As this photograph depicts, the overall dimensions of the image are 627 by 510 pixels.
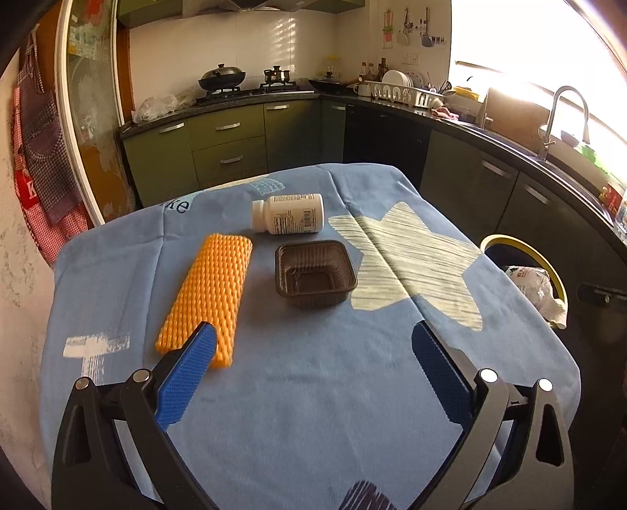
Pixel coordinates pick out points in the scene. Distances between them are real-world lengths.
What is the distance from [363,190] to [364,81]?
136.6 centimetres

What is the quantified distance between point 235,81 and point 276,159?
2.055 feet

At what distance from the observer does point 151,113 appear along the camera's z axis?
3.446 feet

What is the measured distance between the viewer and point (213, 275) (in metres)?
0.207

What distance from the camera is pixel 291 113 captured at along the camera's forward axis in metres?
1.314

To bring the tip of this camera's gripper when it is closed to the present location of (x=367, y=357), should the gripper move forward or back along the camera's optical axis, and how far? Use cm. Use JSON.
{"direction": "forward", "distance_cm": 4.9}

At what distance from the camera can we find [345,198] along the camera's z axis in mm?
348

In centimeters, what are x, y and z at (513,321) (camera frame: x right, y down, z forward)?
(22.6, 7.0, 19.1)

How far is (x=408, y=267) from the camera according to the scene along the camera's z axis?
0.834ft

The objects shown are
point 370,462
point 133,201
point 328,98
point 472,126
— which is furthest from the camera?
point 328,98

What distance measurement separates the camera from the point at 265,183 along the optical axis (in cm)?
34.8

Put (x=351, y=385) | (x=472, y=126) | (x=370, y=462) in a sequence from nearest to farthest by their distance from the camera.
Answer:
1. (x=370, y=462)
2. (x=351, y=385)
3. (x=472, y=126)

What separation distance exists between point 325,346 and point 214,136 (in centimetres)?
140.4

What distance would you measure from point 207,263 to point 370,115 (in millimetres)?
1166

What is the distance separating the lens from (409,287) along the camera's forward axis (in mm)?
233

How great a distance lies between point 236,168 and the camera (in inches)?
54.38

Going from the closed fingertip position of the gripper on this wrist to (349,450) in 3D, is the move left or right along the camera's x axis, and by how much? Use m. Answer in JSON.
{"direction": "right", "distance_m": 0.026}

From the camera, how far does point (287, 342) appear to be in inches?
7.44

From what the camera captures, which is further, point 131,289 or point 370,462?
point 131,289

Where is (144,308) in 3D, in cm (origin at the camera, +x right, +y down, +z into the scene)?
(-17.4, 5.2, 20.3)

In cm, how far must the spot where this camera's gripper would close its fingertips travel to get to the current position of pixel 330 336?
7.2

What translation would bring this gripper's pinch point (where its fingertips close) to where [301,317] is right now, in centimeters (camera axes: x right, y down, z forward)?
(-0.9, 1.7, 7.8)

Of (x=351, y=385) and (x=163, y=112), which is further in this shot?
(x=163, y=112)

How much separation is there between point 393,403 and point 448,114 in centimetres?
119.2

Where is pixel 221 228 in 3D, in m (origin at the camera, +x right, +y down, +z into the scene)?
(-0.116, -0.039, 0.298)

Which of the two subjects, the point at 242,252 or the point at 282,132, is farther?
the point at 282,132

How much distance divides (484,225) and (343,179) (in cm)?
68.6
